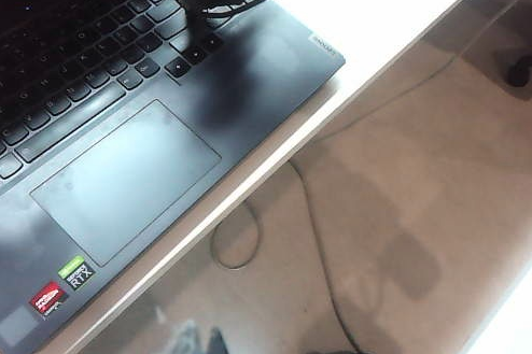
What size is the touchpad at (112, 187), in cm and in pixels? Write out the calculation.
Actual size: about 11.8 cm
Edge pixels: (65, 230), (183, 125)
Apparent size = sqrt((183 - 65)^2 + (230 - 125)^2) = 158 px
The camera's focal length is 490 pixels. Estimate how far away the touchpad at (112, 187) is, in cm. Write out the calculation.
Distance = focal length * actual size / apparent size = 490 * 11.8 / 158 = 36.6 cm
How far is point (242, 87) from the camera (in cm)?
42.1
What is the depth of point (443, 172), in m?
1.357
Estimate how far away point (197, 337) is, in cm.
104.7
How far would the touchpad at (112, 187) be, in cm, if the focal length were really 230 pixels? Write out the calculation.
Distance = focal length * actual size / apparent size = 230 * 11.8 / 158 = 17.2 cm
